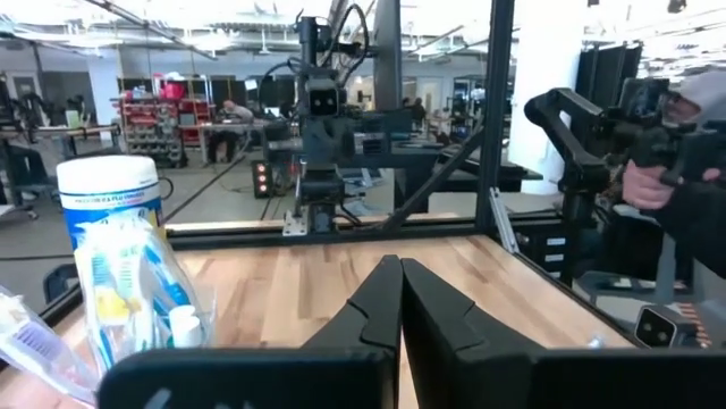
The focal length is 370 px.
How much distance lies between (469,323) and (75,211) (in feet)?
1.06

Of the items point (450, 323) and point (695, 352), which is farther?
point (450, 323)

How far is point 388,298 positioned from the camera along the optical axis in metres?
0.08

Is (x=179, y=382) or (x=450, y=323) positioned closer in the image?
(x=179, y=382)

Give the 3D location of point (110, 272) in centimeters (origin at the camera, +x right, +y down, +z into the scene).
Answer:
(-14.6, 3.7, 20.8)

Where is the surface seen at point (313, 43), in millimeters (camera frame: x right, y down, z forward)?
(-69, -215, 481)

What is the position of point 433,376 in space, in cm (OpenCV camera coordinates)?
(1.3, 3.3, 7.2)

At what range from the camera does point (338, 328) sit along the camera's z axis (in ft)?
0.21

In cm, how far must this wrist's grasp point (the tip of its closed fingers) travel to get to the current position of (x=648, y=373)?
7.6

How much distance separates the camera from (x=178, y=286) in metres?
0.24

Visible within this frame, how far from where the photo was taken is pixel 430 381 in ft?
0.24

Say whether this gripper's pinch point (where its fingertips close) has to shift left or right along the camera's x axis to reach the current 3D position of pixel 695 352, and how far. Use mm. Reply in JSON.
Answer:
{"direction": "right", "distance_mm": 22}

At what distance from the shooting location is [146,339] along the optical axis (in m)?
0.21

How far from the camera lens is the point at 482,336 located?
6.1 centimetres

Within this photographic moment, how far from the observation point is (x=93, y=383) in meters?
0.16

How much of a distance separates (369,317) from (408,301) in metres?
0.02

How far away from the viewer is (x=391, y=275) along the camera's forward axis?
92 mm

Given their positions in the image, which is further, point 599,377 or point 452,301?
point 452,301

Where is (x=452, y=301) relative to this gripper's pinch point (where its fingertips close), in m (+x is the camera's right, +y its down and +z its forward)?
(0.008, 0.000, -0.034)

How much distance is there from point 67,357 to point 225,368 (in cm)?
15.8

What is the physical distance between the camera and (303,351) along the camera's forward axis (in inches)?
1.39

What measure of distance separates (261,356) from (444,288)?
0.06 m

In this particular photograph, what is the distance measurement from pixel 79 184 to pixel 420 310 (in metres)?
0.30

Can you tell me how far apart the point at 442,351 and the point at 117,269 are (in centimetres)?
21.2
